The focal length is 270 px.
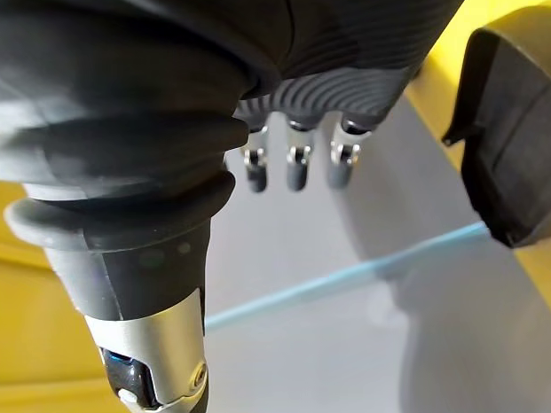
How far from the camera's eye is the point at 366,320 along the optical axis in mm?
689

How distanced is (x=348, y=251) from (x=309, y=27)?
2.464 feet

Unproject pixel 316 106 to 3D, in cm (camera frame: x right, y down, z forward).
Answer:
(1.6, -3.8, 10.6)

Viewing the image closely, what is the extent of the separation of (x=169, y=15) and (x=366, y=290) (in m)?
0.764

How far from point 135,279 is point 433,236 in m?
0.760

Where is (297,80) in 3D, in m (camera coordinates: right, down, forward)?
(0.007, -0.042, 0.091)

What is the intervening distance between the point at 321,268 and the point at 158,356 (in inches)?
29.06

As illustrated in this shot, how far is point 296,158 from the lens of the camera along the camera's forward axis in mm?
184

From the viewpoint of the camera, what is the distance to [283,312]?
794 millimetres

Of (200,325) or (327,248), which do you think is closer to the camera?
(200,325)

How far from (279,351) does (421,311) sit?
0.391m

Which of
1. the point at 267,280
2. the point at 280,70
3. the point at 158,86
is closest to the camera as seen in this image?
the point at 158,86

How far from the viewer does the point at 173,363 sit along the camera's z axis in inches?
3.42

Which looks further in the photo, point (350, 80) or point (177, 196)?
point (350, 80)

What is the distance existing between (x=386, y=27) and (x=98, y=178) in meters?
0.077

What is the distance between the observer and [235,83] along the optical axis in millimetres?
64

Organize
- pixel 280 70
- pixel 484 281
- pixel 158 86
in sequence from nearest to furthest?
pixel 158 86 < pixel 280 70 < pixel 484 281

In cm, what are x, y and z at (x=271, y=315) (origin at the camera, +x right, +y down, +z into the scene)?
(-1.3, 33.7, 80.7)

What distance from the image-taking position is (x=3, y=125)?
45 millimetres

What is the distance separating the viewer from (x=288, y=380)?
71.8 centimetres

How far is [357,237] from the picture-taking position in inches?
30.39

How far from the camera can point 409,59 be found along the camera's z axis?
0.084 m

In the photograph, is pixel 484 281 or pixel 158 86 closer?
pixel 158 86
